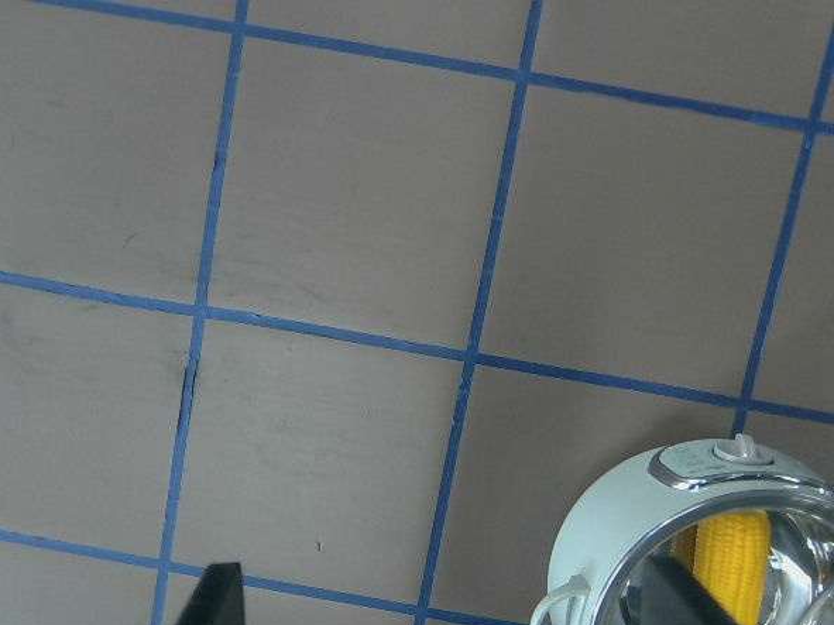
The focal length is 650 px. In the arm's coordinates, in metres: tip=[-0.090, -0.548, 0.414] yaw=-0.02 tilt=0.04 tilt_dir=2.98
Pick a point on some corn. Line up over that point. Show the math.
Corn: at (735, 539)
Spot straight below the gripper: (418, 359)
Gap right in the image ~ 0.235 m
Gap up in the image ~ -0.126 m
Image right, in the arm's axes = (cos(yaw), sin(yaw)) = (cos(-0.02), sin(-0.02)) = (1.000, -0.020)
Image up, in the arm's axes = (-sin(yaw), cos(yaw)) = (0.020, 1.000)
Move = gap right * image right + gap up * image up = 0.235 * (1.000, -0.020) + (-0.126) * (0.020, 1.000) = (0.232, -0.131) m
Target = tip + move = (-0.090, -0.548) + (0.232, -0.131) = (0.142, -0.679) m
Length of the move = sqrt(0.232**2 + (-0.131)**2) = 0.266 m
Lined up already (within 0.02 m)? 0.266 >= 0.02, so no
